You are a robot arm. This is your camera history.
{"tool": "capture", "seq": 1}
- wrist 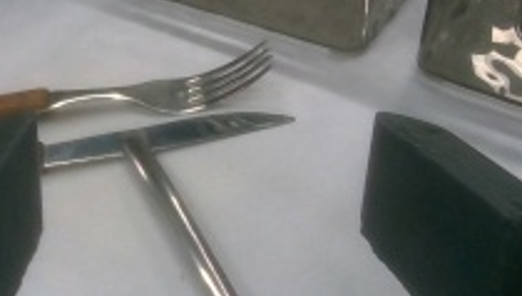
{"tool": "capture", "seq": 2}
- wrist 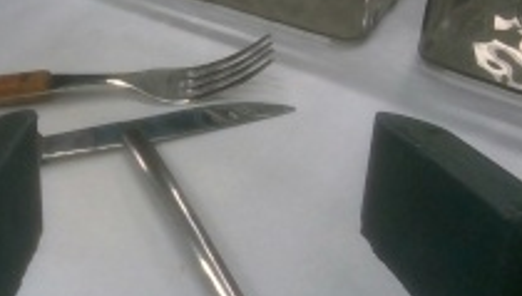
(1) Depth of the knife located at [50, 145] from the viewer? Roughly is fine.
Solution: Approx. 22 cm
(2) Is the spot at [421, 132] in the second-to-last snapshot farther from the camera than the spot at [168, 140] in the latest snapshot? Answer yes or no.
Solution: No
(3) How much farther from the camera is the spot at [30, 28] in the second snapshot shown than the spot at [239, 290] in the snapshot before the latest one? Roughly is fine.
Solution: 10 cm
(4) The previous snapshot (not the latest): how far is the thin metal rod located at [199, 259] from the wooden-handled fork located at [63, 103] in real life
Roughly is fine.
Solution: Approx. 11 cm
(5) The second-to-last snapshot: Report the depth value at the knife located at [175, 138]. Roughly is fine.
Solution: Approx. 23 cm
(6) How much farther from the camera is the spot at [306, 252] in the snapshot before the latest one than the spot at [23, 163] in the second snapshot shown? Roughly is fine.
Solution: 11 cm
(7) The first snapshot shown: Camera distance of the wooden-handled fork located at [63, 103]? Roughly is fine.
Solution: Approx. 25 cm
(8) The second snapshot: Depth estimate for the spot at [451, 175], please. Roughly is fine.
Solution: Approx. 8 cm
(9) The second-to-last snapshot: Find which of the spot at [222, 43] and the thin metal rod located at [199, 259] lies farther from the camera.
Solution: The spot at [222, 43]
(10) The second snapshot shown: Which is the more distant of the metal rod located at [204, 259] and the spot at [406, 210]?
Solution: The metal rod located at [204, 259]
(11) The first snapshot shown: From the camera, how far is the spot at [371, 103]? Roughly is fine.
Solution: Approx. 24 cm
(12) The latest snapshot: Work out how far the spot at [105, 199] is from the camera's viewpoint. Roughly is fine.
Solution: Approx. 21 cm
